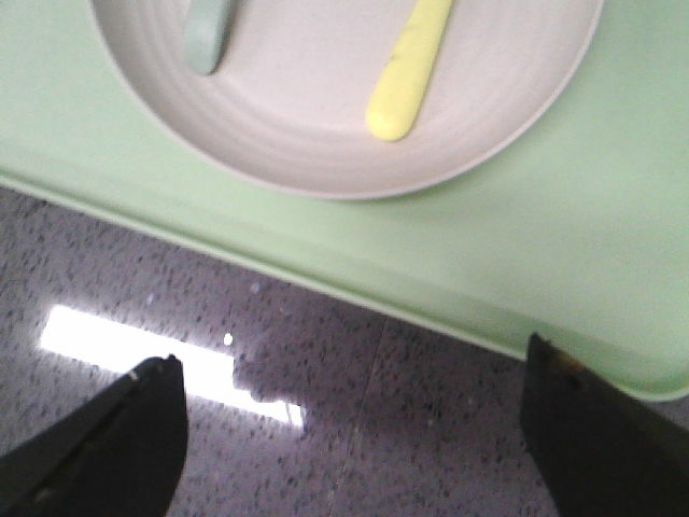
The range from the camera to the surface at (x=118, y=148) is 24.5 cm.
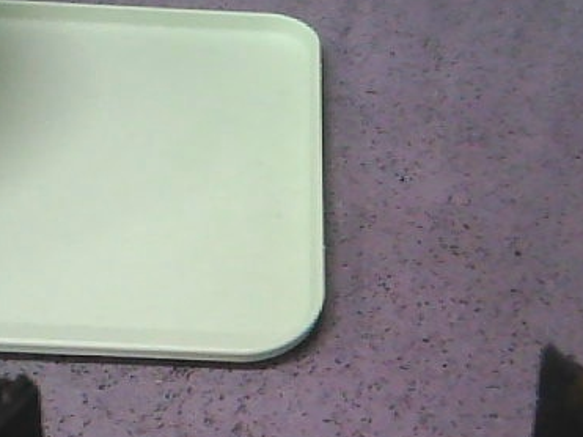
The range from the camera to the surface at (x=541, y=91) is 46.1 cm.
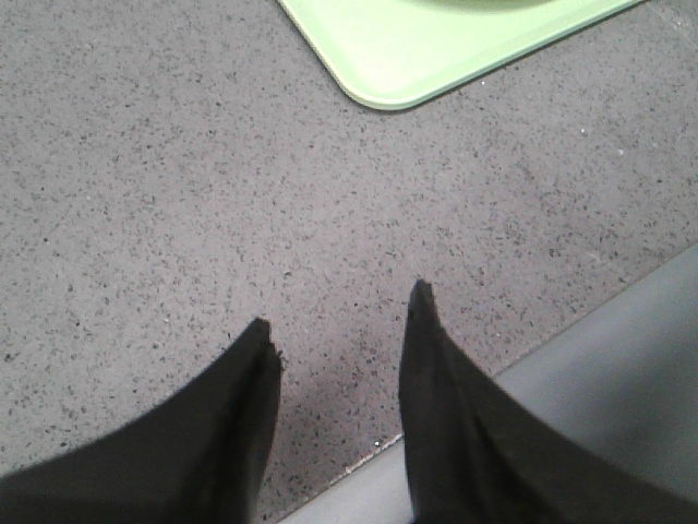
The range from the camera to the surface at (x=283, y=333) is 26.5 cm.
